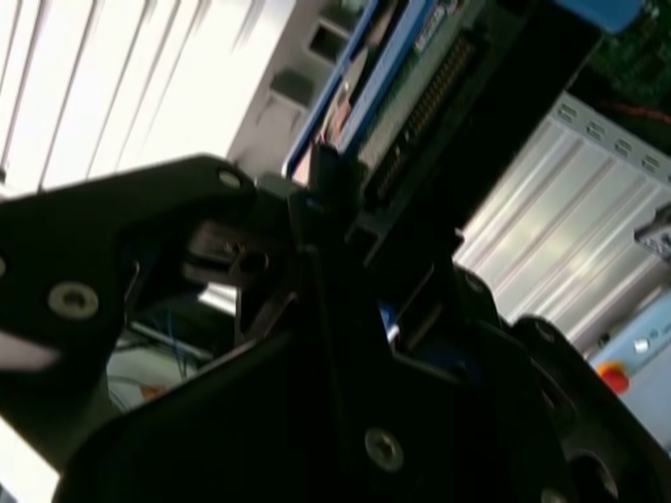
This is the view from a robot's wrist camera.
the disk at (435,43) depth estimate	12 cm
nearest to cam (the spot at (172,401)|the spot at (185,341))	the spot at (172,401)
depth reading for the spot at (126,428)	6 cm
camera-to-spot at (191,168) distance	11 cm
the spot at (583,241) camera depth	55 cm
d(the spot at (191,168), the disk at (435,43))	6 cm
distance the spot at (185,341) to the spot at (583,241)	113 cm
